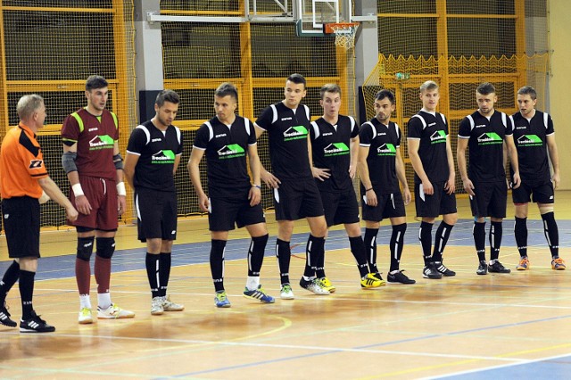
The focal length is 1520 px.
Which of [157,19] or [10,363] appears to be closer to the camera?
[10,363]

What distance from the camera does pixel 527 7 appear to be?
127ft

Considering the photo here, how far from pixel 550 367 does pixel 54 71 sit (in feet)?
74.6

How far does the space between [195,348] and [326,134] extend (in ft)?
15.6

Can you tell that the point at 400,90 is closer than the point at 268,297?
No

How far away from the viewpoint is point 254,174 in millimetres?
14210

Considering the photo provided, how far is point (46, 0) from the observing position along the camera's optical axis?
3044 centimetres

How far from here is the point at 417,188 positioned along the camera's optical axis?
16283 mm

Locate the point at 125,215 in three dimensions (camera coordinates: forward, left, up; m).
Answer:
(31.96, 3.36, -0.53)

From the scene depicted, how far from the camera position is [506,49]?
3900 centimetres

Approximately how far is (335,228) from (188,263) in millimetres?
7735

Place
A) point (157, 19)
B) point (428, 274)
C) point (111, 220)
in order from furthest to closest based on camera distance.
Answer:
point (157, 19) > point (428, 274) > point (111, 220)

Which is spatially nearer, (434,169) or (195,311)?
(195,311)

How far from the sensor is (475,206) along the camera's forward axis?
16.6 m

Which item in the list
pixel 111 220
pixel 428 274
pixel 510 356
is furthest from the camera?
pixel 428 274

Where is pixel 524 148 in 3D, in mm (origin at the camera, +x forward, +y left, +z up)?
(17006, -2664, 463)

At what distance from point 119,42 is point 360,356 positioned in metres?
22.3

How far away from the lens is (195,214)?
33168 mm

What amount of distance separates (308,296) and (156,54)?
17.5m

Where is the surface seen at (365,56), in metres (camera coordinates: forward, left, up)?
(34.93, -1.83, 3.06)

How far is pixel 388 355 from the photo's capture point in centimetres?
985

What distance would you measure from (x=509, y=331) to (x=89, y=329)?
11.5 ft

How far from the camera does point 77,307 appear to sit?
1451 cm
